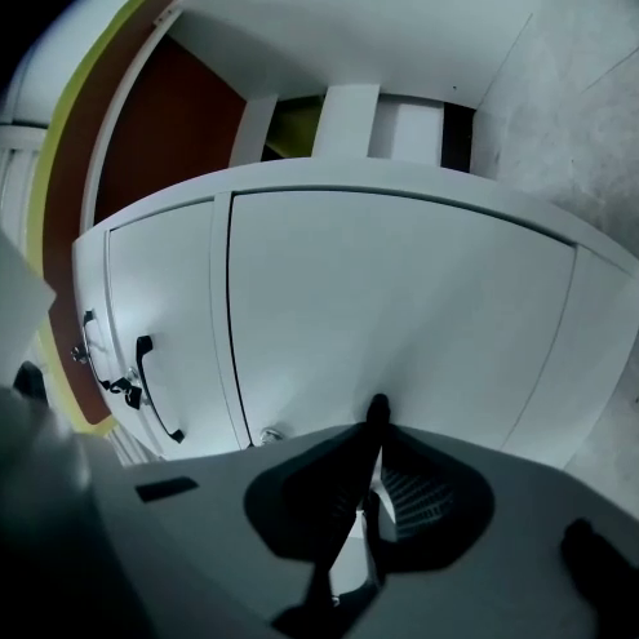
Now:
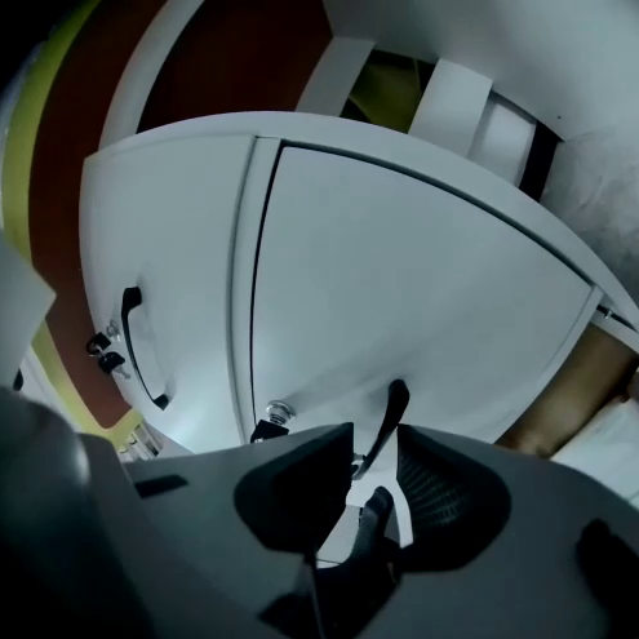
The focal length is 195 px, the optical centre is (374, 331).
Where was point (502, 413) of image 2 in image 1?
[206, 365]
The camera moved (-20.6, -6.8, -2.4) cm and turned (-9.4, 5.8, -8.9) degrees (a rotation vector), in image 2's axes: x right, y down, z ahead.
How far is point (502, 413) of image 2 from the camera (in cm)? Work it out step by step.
In image 1: (206, 365)
Lens distortion: too large to triangulate
Estimated depth ≈ 11.4 cm
